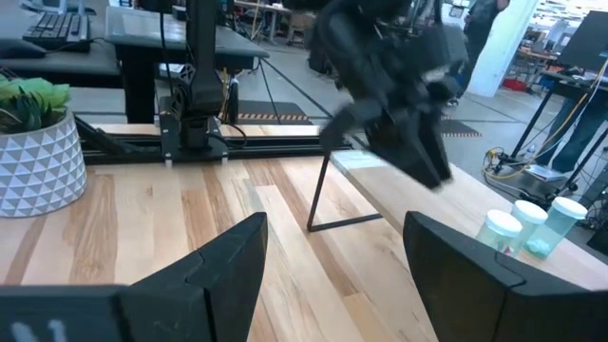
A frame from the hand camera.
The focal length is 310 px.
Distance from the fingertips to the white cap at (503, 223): 20.6 cm.
